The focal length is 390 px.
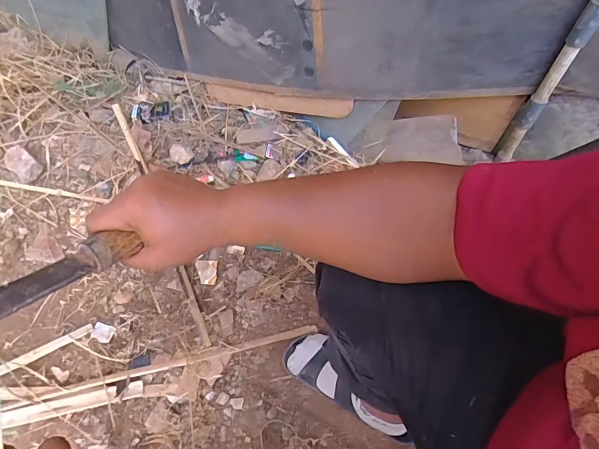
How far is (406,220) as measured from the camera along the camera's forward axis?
360mm

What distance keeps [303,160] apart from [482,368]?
724 millimetres

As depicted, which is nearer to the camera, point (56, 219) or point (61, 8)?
point (56, 219)

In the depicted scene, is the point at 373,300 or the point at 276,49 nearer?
the point at 373,300

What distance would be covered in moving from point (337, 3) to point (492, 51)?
0.338m

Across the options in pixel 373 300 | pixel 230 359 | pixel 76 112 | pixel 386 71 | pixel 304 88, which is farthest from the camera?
pixel 76 112

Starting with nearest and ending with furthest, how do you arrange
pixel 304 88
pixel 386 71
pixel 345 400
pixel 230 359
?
pixel 345 400
pixel 230 359
pixel 386 71
pixel 304 88

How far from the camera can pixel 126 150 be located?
3.295 feet

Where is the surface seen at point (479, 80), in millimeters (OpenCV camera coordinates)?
(398, -322, 861)

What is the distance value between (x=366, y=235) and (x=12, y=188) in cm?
99.0

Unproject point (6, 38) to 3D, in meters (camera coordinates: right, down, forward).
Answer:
(-0.963, -0.610, 1.196)

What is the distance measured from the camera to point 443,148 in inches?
38.81

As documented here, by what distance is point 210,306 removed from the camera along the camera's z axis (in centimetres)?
82.6

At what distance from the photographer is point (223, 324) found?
80.5 centimetres

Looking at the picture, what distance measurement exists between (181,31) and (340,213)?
3.003 ft

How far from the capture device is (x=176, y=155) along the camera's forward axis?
3.291 ft

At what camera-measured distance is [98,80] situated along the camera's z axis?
1.125 metres

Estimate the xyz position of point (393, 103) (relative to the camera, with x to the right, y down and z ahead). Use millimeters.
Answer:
(225, -294, 927)

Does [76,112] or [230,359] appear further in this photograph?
[76,112]

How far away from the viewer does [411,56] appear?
82.9cm

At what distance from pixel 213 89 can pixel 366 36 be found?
477mm

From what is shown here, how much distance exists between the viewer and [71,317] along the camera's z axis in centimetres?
80.7

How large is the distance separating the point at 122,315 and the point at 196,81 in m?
0.677
